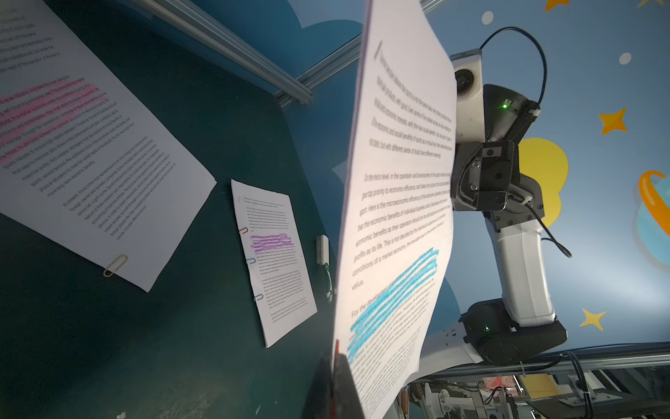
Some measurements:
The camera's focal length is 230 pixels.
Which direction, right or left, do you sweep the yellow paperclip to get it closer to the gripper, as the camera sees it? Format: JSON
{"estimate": "right"}
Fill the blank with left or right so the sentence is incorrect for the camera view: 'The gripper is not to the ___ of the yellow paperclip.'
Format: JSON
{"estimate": "right"}
